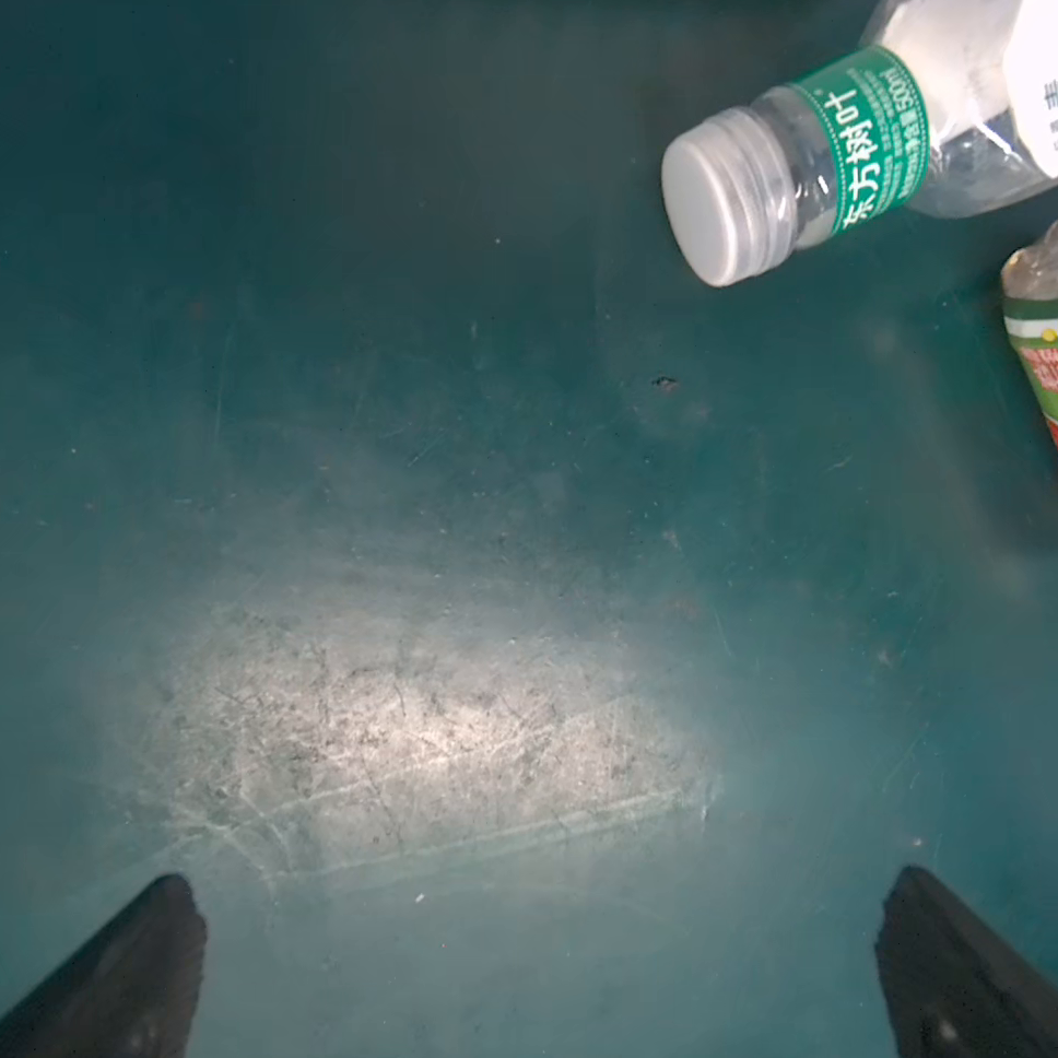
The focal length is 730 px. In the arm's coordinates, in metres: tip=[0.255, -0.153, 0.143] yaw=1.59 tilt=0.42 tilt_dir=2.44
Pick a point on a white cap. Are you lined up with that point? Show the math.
White cap: pixel (730, 195)
Going straight down, the gripper lands at: (417, 565)
Offset right in the image ≈ 0.076 m
Offset up in the image ≈ 0.096 m
Image right, in the arm's axes = (cos(yaw), sin(yaw)) = (cos(1.59), sin(1.59)) = (-0.019, 1.000)
Image up, in the arm's axes = (-sin(yaw), cos(yaw)) = (-1.000, -0.019)
Move = offset right * image right + offset up * image up = 0.076 * (-0.019, 1.000) + 0.096 * (-1.000, -0.019) = (-0.097, 0.074) m
Goal = tip + move = (0.255, -0.153) + (-0.097, 0.074) = (0.158, -0.079) m
Distance to move = sqrt((-0.097)^2 + 0.074^2) = 0.122 m
Lined up (within 0.02 m)? 0.122 >= 0.02, so no
